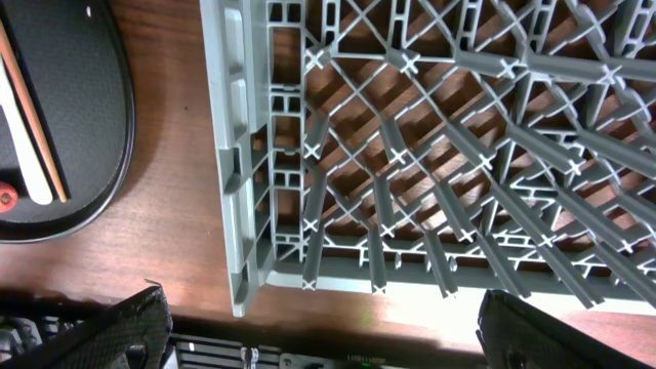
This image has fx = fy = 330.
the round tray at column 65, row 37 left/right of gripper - Left.
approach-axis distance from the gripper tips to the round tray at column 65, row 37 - 0.232 m.
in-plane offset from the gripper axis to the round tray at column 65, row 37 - 0.222 m to the left, 0.069 m up.
